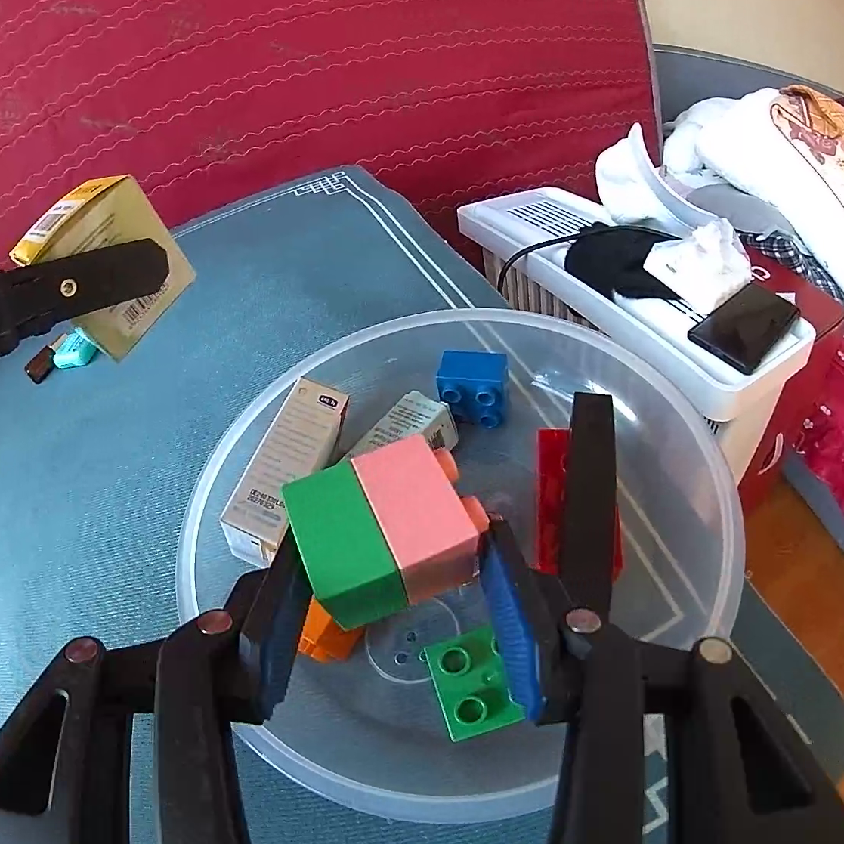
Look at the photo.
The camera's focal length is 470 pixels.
An arrow in the image starts at the green-and-pink brick block at x=390, y=532 and ends at the white heater. Ignoring vertical movement, which way does it point, right or left?
right

Which would be the incorrect pick if the instruction was 'take the one on the left in this view', the blue brick at x=474, y=385 or the orange brick at x=327, y=635?
the blue brick

Looking at this photo's reflection in a mirror, which side of the picture is the black phone on, left or right?
left

Supposing the image were spun a quarter turn four times, would the blue brick at x=474, y=385 lie to the left or right of the black phone?
left

A helper must lay a rope straight from the camera to one object. Which requires the longest rope, the orange brick at x=327, y=635 or the white heater?
the white heater

If both were identical tools, which would look larger to this wrist camera, the orange brick at x=327, y=635 or the black phone?
the orange brick

